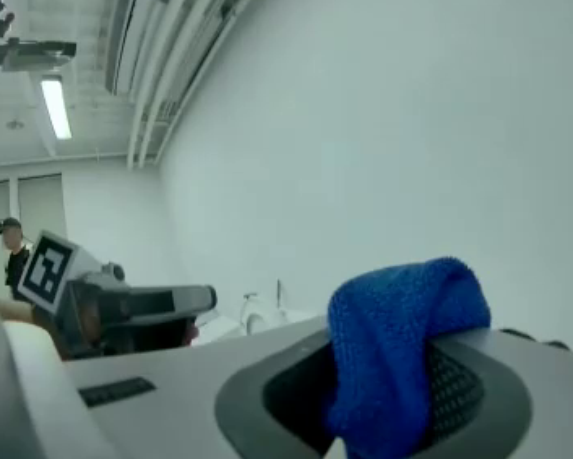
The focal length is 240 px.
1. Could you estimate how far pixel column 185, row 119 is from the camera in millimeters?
2627
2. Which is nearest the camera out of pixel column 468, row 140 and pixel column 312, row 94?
pixel column 468, row 140
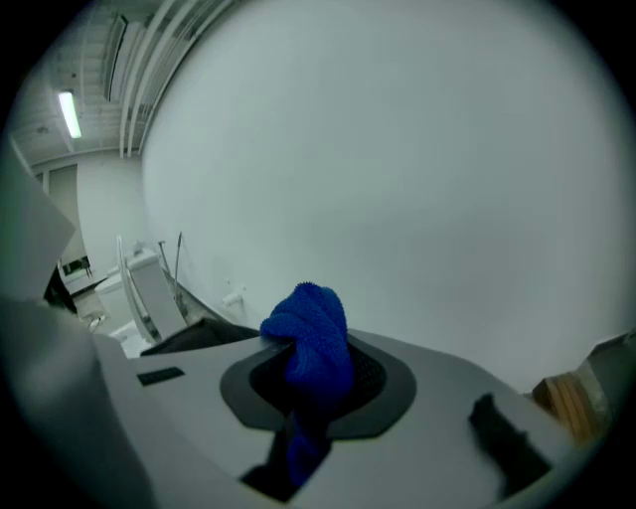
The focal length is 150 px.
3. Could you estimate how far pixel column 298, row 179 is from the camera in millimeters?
368
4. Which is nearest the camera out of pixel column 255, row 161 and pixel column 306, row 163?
pixel column 306, row 163
